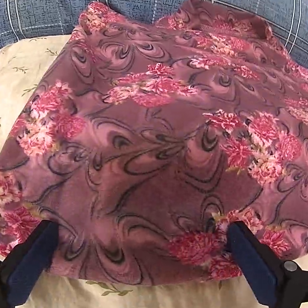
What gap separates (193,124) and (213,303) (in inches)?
4.60

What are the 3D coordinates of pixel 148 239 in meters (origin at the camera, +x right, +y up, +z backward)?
(-0.003, -0.045, -0.099)

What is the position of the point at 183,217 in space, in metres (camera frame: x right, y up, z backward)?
(0.017, -0.036, -0.107)

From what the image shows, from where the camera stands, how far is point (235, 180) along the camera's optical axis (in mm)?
122

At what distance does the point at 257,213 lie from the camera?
114 mm

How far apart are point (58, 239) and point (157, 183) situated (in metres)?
0.07

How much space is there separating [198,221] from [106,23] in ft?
0.78

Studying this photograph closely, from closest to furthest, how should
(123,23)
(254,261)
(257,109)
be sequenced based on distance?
(254,261) → (257,109) → (123,23)

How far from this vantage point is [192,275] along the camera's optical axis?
9.3 cm

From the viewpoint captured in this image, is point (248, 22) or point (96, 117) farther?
point (248, 22)

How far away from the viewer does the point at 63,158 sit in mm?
114

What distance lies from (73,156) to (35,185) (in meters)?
0.03

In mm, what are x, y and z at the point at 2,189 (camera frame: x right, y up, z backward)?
(-90, -19, -93)

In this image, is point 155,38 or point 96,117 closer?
point 96,117

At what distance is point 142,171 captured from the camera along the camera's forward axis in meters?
0.12

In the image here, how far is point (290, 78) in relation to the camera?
211mm

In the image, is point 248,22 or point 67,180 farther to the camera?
point 248,22

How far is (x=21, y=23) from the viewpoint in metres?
0.22

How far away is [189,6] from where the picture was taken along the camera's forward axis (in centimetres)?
23.5

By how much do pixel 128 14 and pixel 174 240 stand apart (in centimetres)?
29.6

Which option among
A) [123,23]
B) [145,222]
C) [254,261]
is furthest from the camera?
[123,23]

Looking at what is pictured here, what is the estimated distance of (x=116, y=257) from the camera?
0.301ft

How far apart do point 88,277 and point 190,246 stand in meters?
0.06
